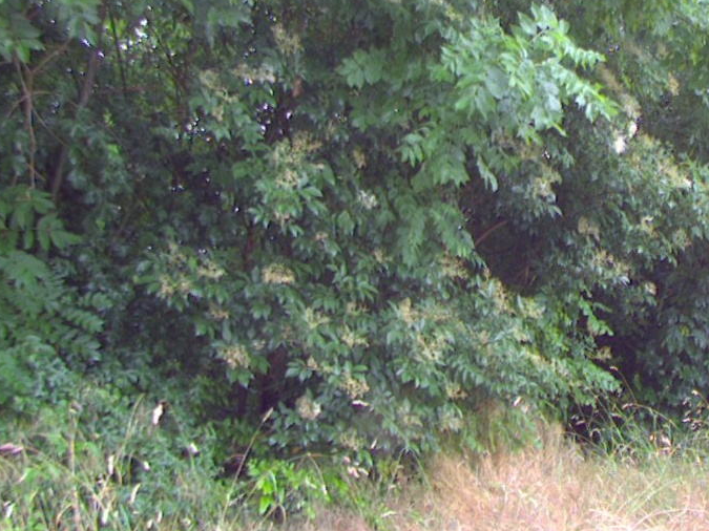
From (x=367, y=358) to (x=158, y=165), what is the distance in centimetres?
130

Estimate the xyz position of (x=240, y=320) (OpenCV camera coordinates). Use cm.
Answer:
(-52, 25, 487)

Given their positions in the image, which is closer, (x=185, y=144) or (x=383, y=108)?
(x=383, y=108)

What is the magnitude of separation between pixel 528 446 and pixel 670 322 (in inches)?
95.8

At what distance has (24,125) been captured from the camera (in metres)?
4.70

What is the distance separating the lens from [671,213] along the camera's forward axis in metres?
6.20

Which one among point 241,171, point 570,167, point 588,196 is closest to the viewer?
point 241,171

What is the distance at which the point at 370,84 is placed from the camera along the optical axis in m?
4.57

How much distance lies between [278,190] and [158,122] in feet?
3.36

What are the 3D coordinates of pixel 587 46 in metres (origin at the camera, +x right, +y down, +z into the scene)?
(0.78, -0.70, 3.45)

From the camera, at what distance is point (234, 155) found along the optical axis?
478 centimetres

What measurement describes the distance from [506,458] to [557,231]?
4.45ft

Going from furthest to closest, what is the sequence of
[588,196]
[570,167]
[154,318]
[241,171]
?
[588,196] → [570,167] → [154,318] → [241,171]

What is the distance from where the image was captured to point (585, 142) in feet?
19.2

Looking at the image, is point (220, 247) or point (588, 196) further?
point (588, 196)

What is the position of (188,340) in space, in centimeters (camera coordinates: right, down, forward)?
(-81, 36, 520)

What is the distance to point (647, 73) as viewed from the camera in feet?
18.9

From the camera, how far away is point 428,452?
574cm

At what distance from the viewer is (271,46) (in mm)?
4552

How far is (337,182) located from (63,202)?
4.08 ft

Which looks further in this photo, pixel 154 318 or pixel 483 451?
pixel 483 451

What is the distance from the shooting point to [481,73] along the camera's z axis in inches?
145

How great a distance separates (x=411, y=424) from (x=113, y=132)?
193 centimetres
